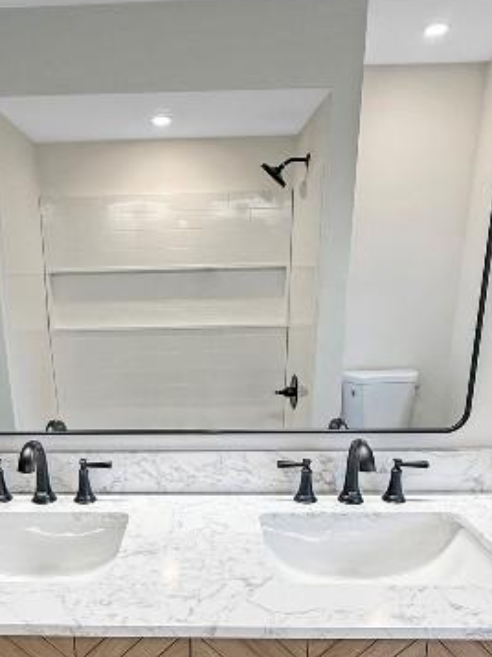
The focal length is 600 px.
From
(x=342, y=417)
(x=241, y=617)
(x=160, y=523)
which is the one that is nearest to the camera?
(x=241, y=617)

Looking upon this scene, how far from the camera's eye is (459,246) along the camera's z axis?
4.82 feet

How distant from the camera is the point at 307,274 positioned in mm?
1437

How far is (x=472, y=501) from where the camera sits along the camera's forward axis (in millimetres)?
1430

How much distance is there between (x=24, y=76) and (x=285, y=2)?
58 cm

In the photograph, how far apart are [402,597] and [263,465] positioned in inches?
21.4

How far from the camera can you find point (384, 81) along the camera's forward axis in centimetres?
144

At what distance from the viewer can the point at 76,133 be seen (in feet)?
4.58

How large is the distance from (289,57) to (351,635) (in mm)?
1175

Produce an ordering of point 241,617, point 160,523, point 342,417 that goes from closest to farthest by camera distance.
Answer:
point 241,617, point 160,523, point 342,417

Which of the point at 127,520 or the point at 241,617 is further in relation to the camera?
the point at 127,520

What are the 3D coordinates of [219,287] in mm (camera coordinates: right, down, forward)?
(-69, -80, 1420)

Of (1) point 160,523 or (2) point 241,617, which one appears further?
(1) point 160,523

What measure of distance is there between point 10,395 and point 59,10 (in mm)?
854

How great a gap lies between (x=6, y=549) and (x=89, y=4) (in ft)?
3.99

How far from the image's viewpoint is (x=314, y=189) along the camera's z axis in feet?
4.68

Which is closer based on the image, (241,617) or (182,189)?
(241,617)

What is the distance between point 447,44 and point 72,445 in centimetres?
122

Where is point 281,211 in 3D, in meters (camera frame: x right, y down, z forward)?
(0.07, -0.24, 1.42)

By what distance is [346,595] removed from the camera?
3.18 ft

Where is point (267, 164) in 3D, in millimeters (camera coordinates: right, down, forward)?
(36, -339, 1410)

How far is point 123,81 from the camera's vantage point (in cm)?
141

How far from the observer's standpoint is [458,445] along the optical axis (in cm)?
151
